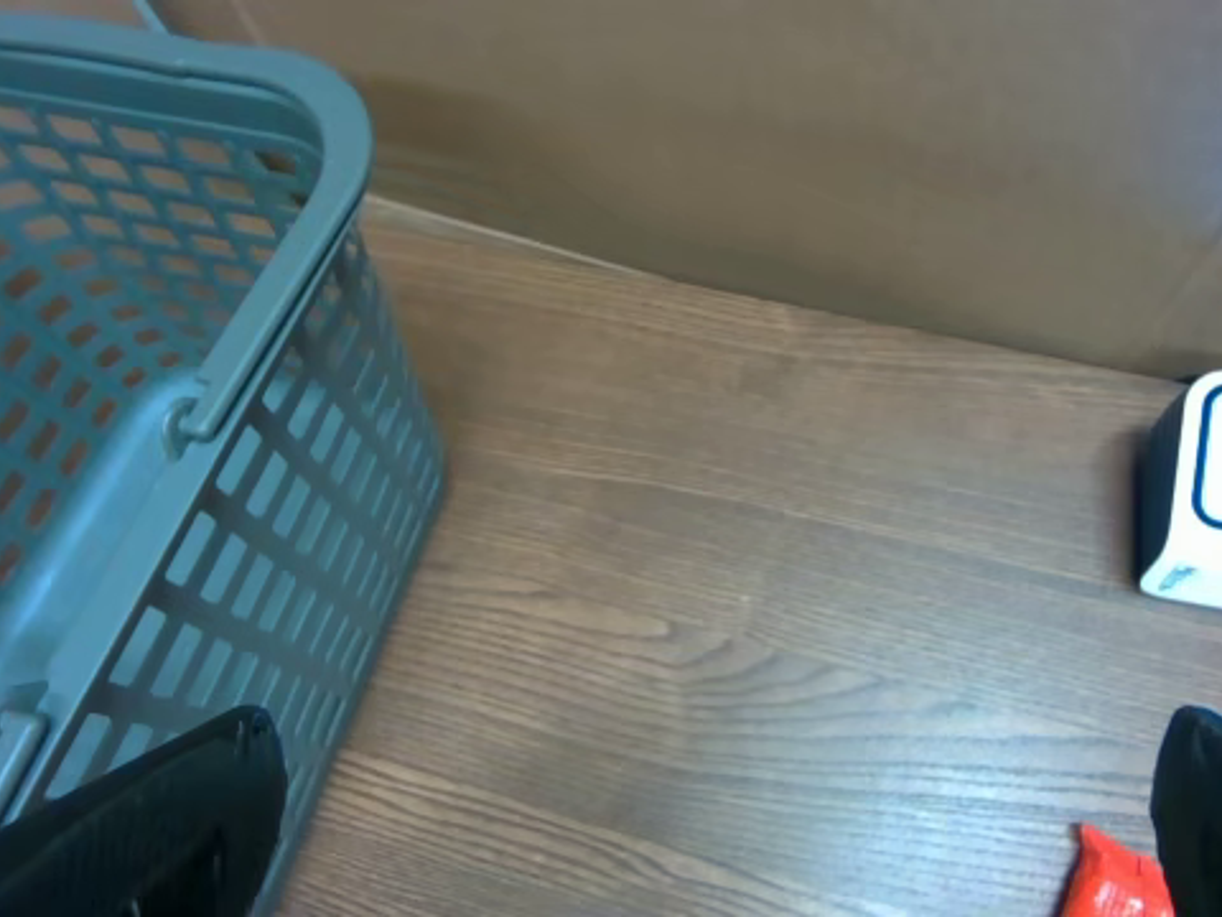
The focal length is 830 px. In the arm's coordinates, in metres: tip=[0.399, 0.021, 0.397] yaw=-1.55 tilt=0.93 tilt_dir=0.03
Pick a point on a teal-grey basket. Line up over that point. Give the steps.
Teal-grey basket: pixel (169, 449)
Spot straight below the gripper: (706, 859)
Offset right in the picture ≈ -0.182 m
Offset up in the picture ≈ 0.115 m
Picture right, in the arm's axes = (cos(yaw), sin(yaw)) = (cos(-1.55), sin(-1.55)) = (0.021, -1.000)
Picture up, in the arm's axes = (-sin(yaw), cos(yaw)) = (1.000, 0.021)
Move = offset right * picture right + offset up * picture up = -0.182 * (0.021, -1.000) + 0.115 * (1.000, 0.021) = (0.111, 0.184) m
Goal = tip + move = (0.399, 0.021) + (0.111, 0.184) = (0.510, 0.205) m
Length of the move = sqrt(0.111^2 + 0.184^2) = 0.215 m
Lined up before the move (within 0.02 m)? 0.215 >= 0.02, so no
